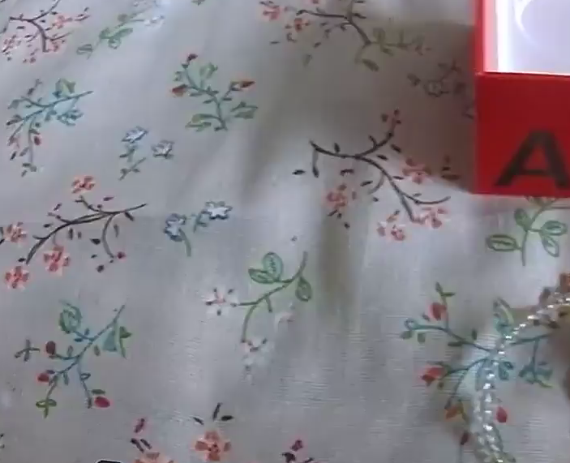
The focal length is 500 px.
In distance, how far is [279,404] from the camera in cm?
17.1

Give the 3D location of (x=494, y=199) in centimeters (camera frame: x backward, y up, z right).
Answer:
(-19.4, 1.2, 7.1)

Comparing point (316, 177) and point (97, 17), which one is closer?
point (316, 177)

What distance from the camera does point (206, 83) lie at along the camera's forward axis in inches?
9.91

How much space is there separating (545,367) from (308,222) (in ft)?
0.298

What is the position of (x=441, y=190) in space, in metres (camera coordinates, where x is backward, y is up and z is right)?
(-0.199, 0.015, 0.053)

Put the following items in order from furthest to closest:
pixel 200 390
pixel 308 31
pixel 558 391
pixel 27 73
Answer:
pixel 27 73
pixel 308 31
pixel 200 390
pixel 558 391

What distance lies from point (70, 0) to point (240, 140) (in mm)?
181

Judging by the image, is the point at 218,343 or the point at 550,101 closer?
the point at 550,101

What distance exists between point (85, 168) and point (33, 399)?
0.319ft

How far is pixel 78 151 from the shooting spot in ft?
0.807

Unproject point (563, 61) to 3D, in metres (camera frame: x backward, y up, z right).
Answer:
(-0.179, 0.060, 0.091)

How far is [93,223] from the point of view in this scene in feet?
0.719

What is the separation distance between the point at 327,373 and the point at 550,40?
13.6 cm

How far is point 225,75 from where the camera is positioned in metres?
0.251

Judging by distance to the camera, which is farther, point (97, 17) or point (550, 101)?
point (97, 17)

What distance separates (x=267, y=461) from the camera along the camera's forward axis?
0.162m

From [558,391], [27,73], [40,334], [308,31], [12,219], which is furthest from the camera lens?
[27,73]

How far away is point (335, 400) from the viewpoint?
0.168 metres

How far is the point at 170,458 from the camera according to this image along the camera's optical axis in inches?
6.56

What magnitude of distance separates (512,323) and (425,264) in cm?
3.3

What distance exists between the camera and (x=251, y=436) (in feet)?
0.549

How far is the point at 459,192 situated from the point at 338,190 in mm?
42
